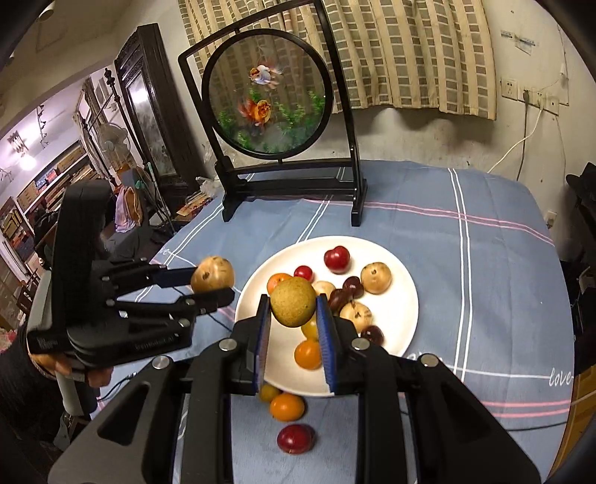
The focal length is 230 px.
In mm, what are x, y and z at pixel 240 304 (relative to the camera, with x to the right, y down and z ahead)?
(-82, 92, 331)

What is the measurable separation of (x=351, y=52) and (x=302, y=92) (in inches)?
21.72

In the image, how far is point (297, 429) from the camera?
18.7cm

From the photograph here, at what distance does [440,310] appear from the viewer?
0.260 m

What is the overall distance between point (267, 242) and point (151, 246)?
6.167 feet

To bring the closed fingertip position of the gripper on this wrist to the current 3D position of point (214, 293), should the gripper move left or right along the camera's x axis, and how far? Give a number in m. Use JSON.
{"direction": "left", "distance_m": 0.068}

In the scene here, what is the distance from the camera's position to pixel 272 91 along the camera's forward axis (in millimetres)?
378

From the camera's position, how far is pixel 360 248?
1.178ft

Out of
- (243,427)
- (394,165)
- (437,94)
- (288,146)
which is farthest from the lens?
(437,94)

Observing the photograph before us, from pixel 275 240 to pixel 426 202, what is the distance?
32.5cm

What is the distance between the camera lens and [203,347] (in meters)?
0.320

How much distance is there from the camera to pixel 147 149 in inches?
59.45

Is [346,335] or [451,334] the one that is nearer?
[346,335]

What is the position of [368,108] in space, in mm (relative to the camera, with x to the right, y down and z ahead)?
(331, -612, 871)

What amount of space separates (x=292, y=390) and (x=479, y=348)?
241mm

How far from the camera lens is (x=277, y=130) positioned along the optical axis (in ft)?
1.458

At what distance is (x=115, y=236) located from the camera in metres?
1.674

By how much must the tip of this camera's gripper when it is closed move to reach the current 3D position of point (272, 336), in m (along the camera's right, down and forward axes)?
(-0.033, 0.096, 0.179)

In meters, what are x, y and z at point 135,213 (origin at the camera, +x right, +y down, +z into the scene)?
(-1.422, -0.260, 1.664)

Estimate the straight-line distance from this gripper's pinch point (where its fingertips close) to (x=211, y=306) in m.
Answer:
0.082

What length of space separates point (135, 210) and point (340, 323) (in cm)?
214.1

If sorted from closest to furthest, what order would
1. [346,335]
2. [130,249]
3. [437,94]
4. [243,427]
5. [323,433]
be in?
[346,335] → [323,433] → [243,427] → [437,94] → [130,249]

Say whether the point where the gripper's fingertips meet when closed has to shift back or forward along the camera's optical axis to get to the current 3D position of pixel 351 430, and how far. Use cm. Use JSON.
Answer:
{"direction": "forward", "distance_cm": 5.9}

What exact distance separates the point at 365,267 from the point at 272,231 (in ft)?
0.774

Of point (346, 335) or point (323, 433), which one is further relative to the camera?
point (323, 433)

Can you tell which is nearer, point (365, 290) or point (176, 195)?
point (365, 290)

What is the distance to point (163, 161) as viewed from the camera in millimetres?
1511
